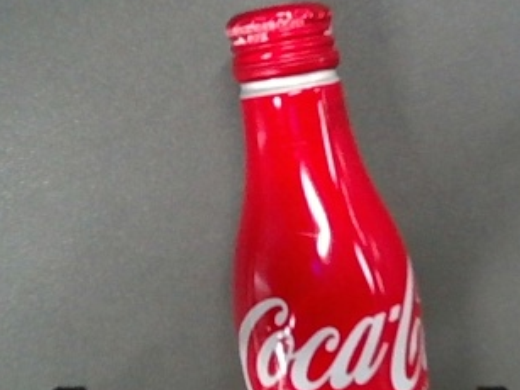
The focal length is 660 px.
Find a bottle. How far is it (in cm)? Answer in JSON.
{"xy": [327, 328], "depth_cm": 15.3}
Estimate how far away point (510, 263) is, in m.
0.208
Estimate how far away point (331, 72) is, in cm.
16.6
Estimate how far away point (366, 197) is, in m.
0.164
